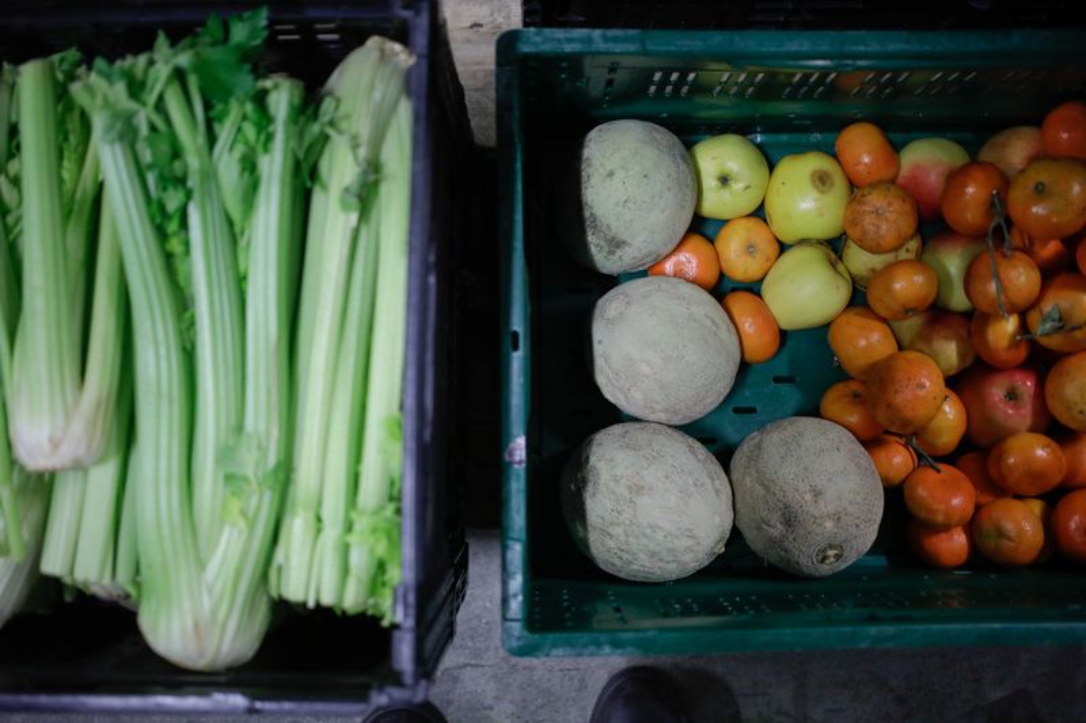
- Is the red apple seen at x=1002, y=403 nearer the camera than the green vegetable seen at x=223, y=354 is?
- nope
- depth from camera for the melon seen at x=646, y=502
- 27 inches
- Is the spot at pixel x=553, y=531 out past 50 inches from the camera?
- nope
